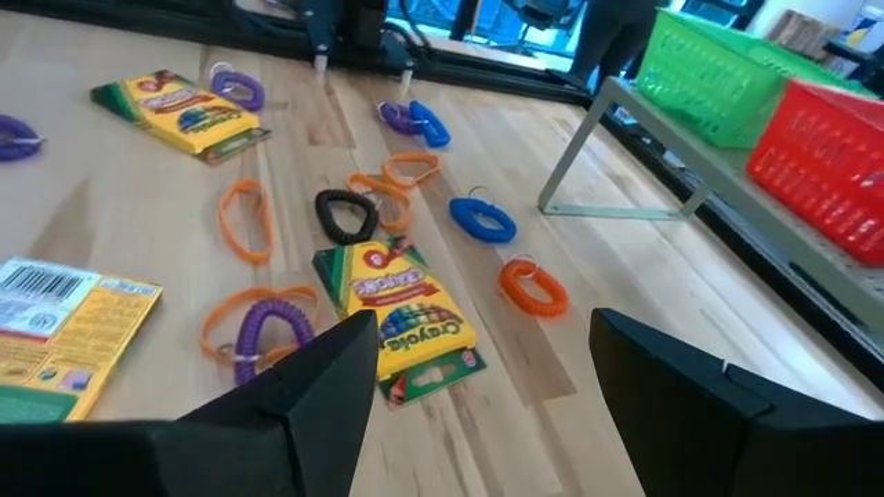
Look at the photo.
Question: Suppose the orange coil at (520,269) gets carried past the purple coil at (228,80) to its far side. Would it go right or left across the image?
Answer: left

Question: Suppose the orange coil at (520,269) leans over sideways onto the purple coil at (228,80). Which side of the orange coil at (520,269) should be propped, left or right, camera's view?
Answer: left

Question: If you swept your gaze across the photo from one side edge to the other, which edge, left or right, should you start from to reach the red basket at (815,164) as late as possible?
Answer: left

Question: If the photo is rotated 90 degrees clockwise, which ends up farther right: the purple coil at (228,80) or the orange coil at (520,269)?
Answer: the purple coil

